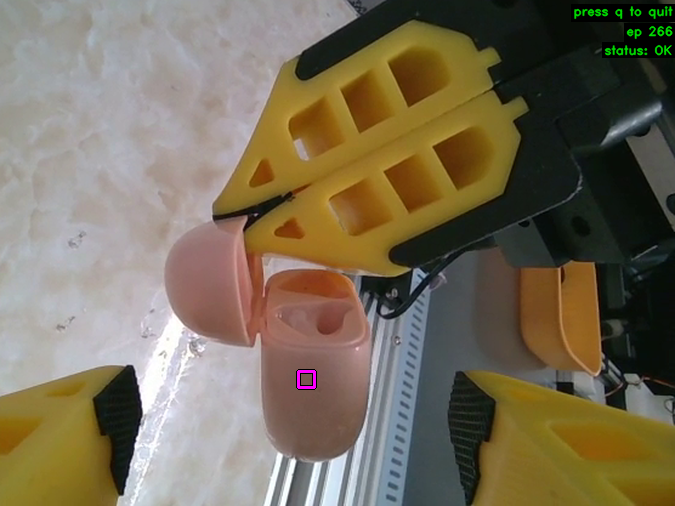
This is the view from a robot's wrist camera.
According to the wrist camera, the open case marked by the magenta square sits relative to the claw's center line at 1.0 centimeters up.
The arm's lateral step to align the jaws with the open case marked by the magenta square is 0.2 centimeters right.
